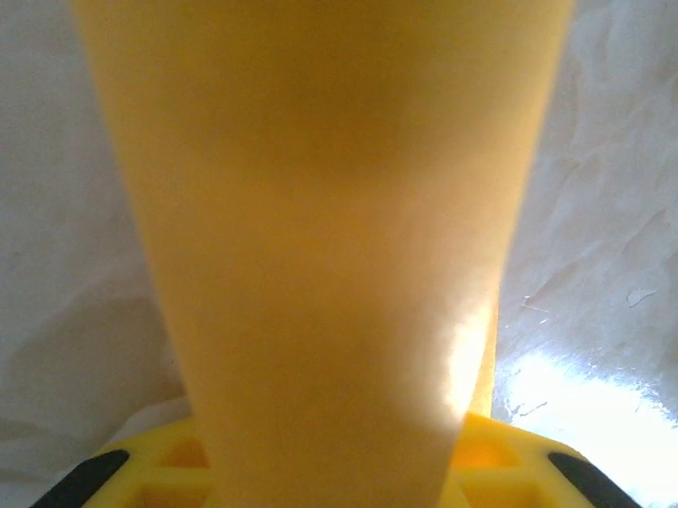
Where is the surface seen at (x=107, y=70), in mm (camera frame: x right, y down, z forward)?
(-30, -25, 54)

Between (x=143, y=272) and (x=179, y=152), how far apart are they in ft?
0.074

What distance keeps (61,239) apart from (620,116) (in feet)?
0.398

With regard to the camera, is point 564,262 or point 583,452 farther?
point 583,452

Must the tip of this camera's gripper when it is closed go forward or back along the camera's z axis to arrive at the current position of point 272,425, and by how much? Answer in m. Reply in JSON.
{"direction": "back", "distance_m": 0.036}

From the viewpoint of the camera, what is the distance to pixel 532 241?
0.105 metres

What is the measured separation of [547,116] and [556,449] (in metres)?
0.067

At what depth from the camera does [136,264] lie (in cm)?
6.6

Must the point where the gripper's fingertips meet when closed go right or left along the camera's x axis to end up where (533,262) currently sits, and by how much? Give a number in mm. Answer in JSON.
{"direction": "right", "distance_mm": 52}

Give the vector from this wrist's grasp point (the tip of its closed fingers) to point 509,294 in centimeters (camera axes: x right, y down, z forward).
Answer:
(4.6, -2.5, 1.5)

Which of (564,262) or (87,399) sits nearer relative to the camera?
(87,399)

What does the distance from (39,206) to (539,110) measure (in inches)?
3.64

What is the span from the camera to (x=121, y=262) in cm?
6.5

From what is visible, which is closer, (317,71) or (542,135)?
(317,71)

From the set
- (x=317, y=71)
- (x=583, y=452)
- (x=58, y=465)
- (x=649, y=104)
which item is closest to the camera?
(x=317, y=71)

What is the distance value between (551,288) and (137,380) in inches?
4.16

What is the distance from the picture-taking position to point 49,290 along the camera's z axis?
2.45 inches

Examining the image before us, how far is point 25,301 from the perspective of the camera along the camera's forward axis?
0.201 ft

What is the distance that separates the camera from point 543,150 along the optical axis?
0.310 ft

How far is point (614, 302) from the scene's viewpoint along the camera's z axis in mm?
134

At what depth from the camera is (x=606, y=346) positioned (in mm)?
143

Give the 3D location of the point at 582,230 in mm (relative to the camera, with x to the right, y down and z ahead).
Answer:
(68, -7, 112)

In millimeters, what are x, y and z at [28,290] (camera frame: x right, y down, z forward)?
(-45, 5, 61)

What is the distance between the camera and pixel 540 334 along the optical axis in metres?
0.123

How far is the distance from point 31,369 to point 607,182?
133 mm

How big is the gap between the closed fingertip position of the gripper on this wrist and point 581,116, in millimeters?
88

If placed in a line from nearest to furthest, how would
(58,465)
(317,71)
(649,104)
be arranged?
(317,71), (58,465), (649,104)
